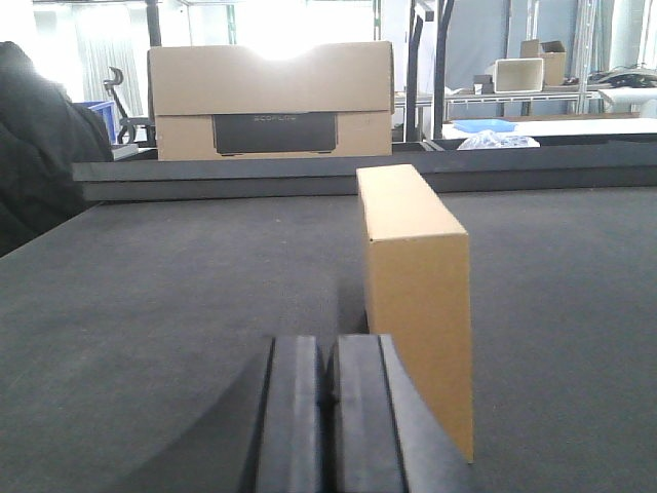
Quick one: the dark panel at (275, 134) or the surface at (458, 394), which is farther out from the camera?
the dark panel at (275, 134)
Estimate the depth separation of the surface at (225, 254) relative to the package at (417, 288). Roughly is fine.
443 millimeters
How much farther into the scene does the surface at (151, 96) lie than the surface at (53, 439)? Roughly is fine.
728 millimeters
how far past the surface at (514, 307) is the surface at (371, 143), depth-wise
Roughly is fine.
506 millimeters
